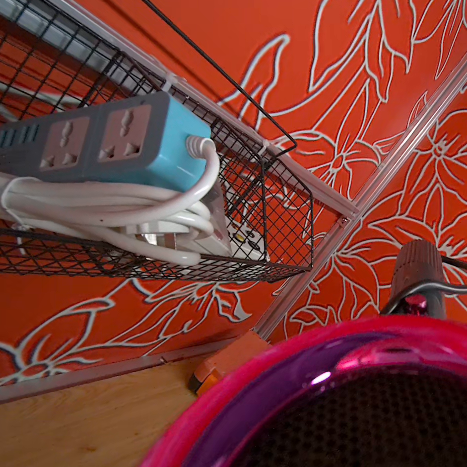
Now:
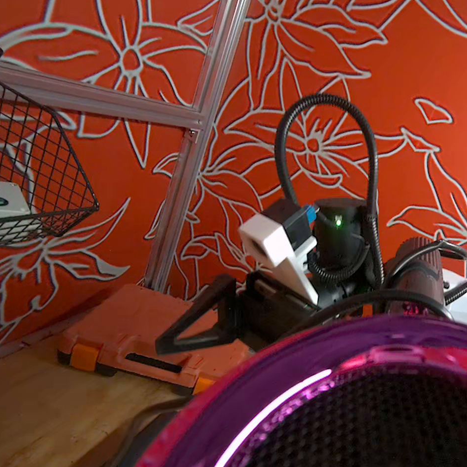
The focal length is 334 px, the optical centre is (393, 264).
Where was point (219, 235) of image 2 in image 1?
[331, 309]
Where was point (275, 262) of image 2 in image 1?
moved
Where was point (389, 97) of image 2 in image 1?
out of view
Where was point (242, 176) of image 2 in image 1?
[370, 265]
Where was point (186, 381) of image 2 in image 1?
hidden
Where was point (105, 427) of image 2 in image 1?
out of view
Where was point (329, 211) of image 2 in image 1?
moved
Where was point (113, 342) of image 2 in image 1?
hidden
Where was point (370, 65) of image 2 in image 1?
out of view
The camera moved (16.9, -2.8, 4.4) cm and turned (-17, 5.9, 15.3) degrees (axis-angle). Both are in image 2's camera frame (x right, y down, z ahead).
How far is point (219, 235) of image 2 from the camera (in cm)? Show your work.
Match in image 1: (331, 309)
Lens distortion: small
Without the rotation = (331, 309) rotated by (17, -5.9, -15.3) degrees = (296, 230)
Shift in x = 296 - 219 = 77 px
Pixels from centre = 296 - 393 = -97 px
Depth = (focal length * move right - pixels from centre * move ahead) / shift = (334 * 16.9 - (-97) * 4.4) / 77 = (5644.6 - (-426.8)) / 77 = 6071.4 / 77 = 78.8 cm
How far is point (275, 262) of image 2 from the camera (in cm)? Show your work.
Match in image 1: it moved, so can't triangulate
Depth: about 24.5 cm
